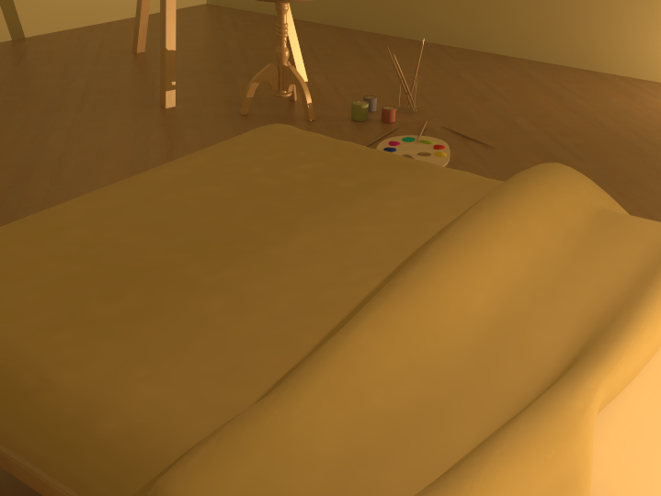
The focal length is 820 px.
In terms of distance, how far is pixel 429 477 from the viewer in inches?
37.7

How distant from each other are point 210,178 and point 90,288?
49 centimetres

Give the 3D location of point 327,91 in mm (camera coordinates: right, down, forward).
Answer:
(-13, -755, 3903)

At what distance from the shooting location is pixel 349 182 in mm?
1764

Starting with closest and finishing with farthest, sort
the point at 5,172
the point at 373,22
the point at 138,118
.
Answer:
the point at 5,172 < the point at 138,118 < the point at 373,22

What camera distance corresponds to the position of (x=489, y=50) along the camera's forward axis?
15.4 feet

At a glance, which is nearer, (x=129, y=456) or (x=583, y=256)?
(x=129, y=456)

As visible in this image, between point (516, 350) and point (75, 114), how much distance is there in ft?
9.06

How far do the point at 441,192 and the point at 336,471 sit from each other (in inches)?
34.5

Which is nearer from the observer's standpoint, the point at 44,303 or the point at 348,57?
the point at 44,303

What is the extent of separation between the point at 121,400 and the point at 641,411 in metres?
0.71

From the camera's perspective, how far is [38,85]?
3864 mm

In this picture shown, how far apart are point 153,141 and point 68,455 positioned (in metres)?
2.29

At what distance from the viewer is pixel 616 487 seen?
3.29 feet

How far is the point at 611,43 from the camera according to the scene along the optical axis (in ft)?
14.0

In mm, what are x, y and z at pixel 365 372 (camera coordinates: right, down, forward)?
(46, 164, 1078)

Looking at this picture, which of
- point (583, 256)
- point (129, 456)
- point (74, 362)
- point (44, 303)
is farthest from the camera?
point (583, 256)

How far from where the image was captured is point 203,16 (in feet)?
17.8

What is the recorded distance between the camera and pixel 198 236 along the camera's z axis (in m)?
1.51

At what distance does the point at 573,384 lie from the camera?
985 mm

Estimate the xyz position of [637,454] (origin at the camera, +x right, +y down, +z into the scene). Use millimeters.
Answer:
(399, 268, 1057)

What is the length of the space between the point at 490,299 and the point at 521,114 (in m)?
2.52

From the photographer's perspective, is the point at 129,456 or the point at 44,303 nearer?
the point at 129,456
